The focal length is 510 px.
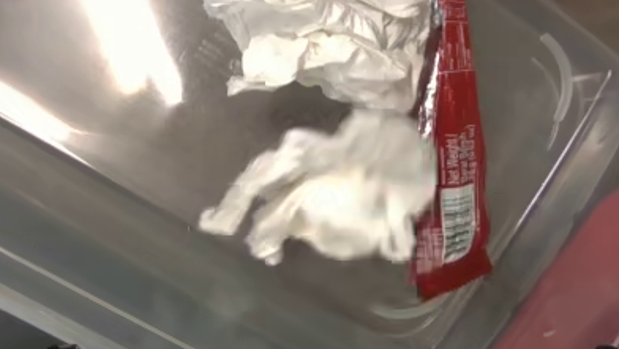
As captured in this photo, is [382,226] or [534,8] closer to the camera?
[382,226]

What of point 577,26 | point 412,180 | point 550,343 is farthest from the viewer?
point 550,343

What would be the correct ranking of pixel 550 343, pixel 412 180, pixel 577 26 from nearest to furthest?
1. pixel 412 180
2. pixel 577 26
3. pixel 550 343

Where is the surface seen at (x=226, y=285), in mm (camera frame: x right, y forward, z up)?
(-37, 231, -50)

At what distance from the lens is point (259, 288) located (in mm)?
232

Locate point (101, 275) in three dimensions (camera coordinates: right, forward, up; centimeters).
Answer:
(-9.1, 23.0, -4.5)

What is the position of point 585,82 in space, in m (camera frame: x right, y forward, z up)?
(0.124, 0.224, 0.041)

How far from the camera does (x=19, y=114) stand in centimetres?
22.4

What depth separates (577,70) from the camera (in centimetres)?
22.4

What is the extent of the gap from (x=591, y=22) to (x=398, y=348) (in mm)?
168

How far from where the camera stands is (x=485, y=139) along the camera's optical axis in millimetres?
227

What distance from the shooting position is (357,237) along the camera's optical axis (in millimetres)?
196

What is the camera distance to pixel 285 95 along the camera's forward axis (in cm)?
22.5

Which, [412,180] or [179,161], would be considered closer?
[412,180]

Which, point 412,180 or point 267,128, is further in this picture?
point 267,128

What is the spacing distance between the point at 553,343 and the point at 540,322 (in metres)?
0.013

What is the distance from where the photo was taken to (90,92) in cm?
22.4

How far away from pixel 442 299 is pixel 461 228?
0.043 metres

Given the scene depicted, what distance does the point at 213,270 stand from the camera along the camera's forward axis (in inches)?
9.06

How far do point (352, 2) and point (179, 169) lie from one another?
103mm

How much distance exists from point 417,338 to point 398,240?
2.73 inches

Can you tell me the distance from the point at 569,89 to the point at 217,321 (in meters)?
0.191

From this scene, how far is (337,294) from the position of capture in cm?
23.3
